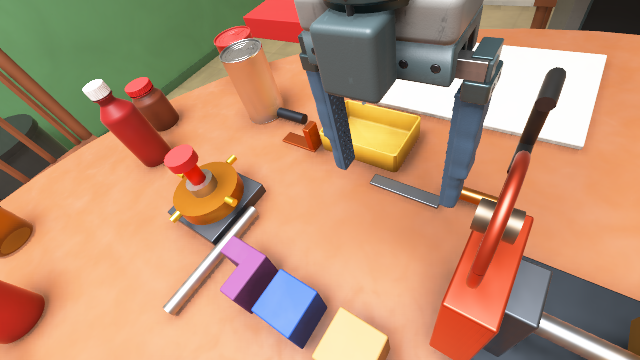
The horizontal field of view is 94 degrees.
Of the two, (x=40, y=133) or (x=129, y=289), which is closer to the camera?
(x=129, y=289)

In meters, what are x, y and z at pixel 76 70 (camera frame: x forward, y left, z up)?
(1.788, 1.447, 0.651)

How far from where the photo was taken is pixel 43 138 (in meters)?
1.480

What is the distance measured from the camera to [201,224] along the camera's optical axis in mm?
386

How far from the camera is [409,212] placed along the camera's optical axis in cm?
35.8

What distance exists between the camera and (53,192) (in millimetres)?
536

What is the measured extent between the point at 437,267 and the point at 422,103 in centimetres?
25.8

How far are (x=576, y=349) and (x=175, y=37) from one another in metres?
2.600

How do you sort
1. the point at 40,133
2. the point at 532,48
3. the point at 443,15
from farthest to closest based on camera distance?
the point at 40,133 > the point at 532,48 > the point at 443,15

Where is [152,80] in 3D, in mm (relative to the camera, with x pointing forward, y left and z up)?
(2154, 1200, 713)

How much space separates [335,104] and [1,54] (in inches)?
51.15

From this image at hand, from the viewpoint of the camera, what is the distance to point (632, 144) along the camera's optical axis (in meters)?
0.350

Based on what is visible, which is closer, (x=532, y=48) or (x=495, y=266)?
(x=495, y=266)

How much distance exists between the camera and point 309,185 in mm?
418

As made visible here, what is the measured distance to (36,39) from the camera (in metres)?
1.609

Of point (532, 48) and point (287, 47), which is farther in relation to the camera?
point (287, 47)

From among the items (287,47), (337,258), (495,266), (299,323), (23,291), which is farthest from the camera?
(287,47)

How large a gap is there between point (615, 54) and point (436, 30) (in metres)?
0.526

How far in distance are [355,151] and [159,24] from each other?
7.451 feet

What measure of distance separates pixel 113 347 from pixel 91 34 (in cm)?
212.3

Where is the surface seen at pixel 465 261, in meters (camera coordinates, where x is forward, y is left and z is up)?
(0.183, -0.089, -0.050)

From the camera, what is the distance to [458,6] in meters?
0.111

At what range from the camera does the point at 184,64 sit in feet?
7.563
